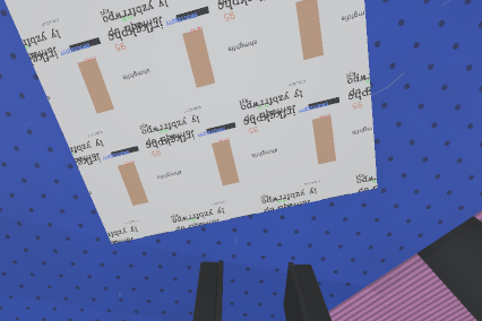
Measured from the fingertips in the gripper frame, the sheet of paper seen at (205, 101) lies 1.0 inches left, 1.4 inches up and 5.9 inches forward.
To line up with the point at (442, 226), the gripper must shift right.
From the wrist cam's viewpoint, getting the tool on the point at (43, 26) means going up.
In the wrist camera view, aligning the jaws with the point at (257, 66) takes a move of 0.4 inches right and 2.3 inches up.
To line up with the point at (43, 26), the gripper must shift left.
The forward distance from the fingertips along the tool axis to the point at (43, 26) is 6.0 inches.
